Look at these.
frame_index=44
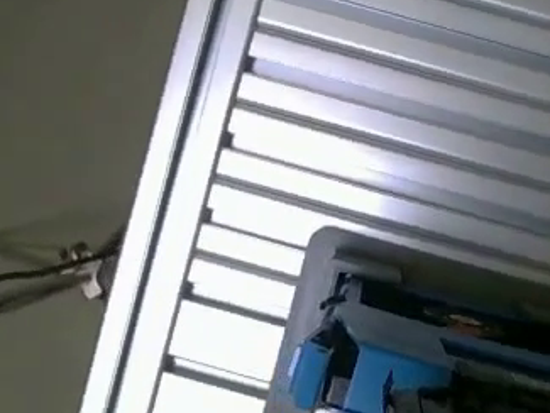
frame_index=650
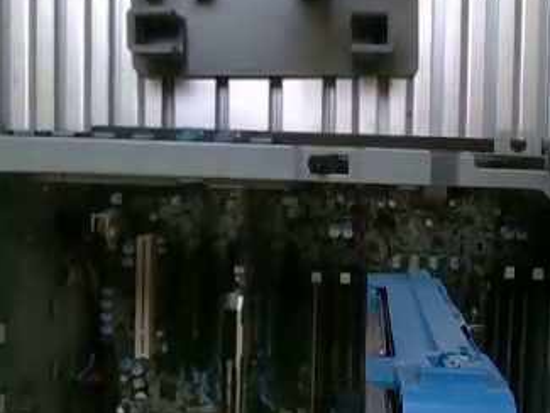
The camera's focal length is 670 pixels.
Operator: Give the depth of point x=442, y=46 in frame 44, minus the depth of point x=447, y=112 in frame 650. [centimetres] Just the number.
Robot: -14.9
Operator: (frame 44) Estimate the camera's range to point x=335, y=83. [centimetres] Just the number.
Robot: 34.2
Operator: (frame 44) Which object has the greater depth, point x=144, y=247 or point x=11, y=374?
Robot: point x=11, y=374
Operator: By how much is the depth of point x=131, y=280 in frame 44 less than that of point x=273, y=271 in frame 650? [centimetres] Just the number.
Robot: 12.7
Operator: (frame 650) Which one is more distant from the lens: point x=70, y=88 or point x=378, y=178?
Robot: point x=70, y=88
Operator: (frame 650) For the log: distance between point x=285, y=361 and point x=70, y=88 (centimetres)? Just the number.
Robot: 25.0
